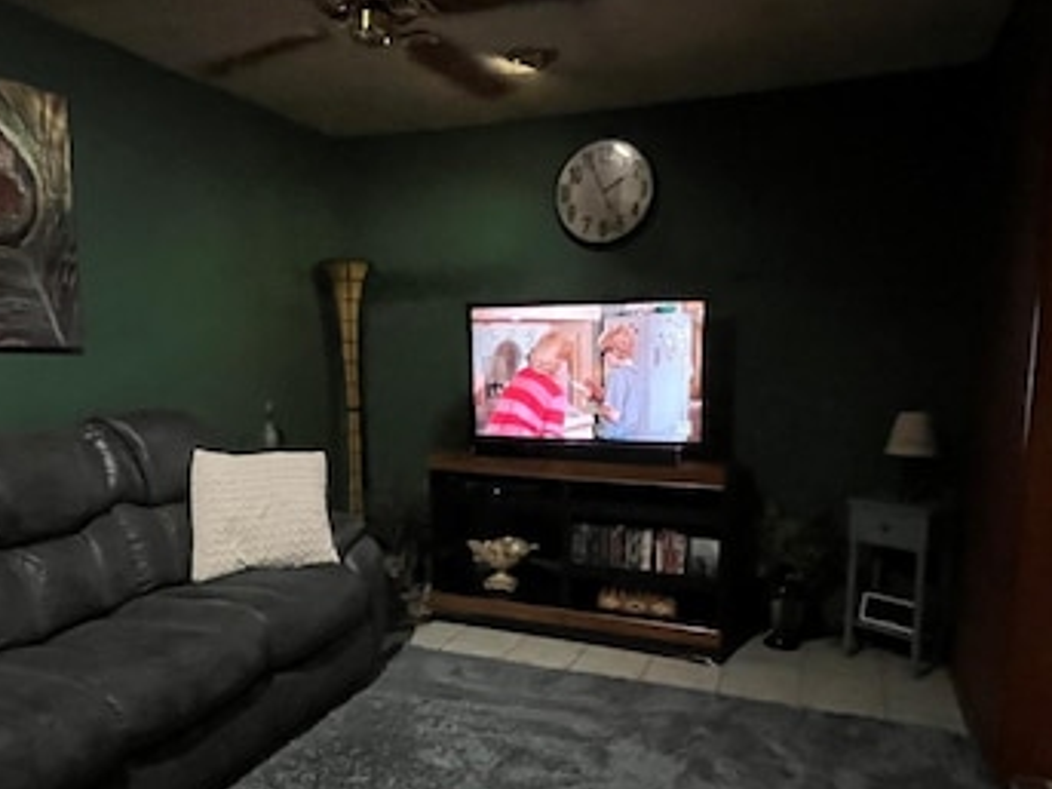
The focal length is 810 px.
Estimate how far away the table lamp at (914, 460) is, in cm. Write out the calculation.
Endpoints: (911, 409), (911, 500)
Actual size ≈ 35.3 cm
Size in pixels = 500 - 409 = 91 px
Distance from the camera = focal length * actual size / size in pixels = 810 * 35.3 / 91 = 314.2 cm
